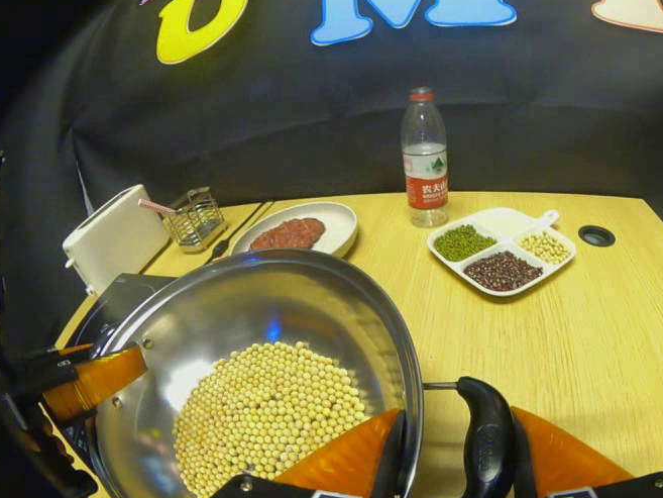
**which is nearer, the surface at (x=466, y=278) or the bottle at (x=425, y=148)**
The surface at (x=466, y=278).

**How far away does the surface at (x=579, y=494) sit from the point where this was shot in millimeters? No need to be exact.**
Around 38 mm.

**Estimate depth: the divided dish at (x=504, y=252). [millimeters] No need to be exact.**
Around 345 mm.

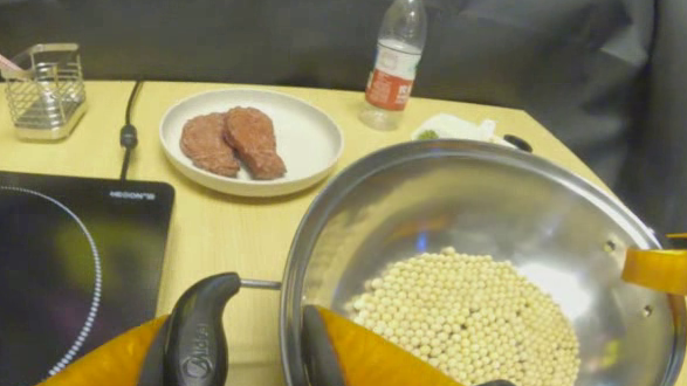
**which is nearer, the surface at (x=373, y=15) or the desk at (x=211, y=231)**
The desk at (x=211, y=231).

**How far away does the pot at (x=480, y=277) sit from the point where this was shot in millimeters? No need to be exact.**
Around 264 mm.

**Estimate depth: the surface at (x=262, y=62). [millimeters] No need to be exact.**
Around 563 mm.

